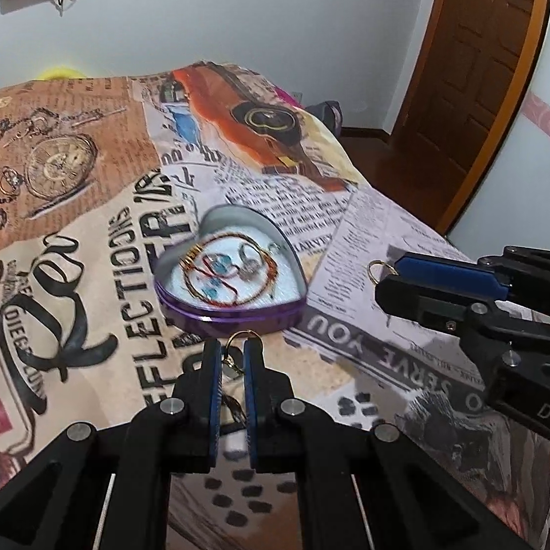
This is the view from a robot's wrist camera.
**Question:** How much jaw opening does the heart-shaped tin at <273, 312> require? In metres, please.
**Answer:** about 0.099 m

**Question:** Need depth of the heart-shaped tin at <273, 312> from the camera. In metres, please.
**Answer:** about 0.189 m

